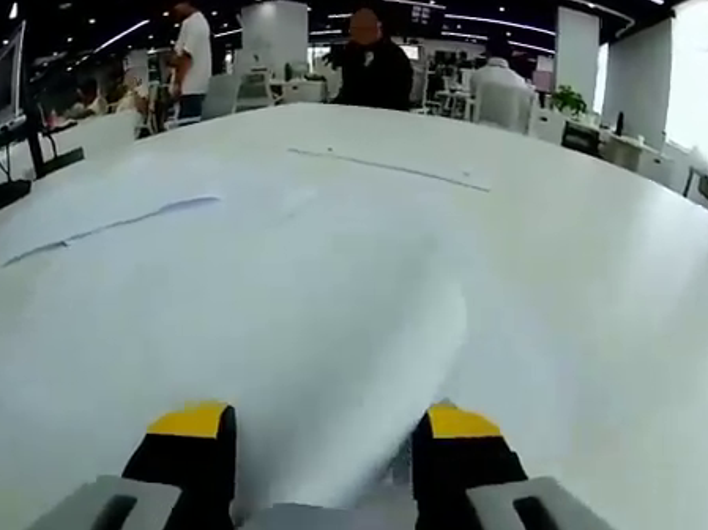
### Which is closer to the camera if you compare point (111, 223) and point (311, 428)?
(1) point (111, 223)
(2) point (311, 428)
2

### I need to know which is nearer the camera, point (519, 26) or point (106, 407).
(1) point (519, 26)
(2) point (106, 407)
2

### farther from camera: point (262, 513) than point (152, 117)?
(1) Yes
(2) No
2

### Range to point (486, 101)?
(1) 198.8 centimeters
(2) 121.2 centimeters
1

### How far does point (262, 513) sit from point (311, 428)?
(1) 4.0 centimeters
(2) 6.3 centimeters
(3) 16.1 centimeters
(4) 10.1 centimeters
1

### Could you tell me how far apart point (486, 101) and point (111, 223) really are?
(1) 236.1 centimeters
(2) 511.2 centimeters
1

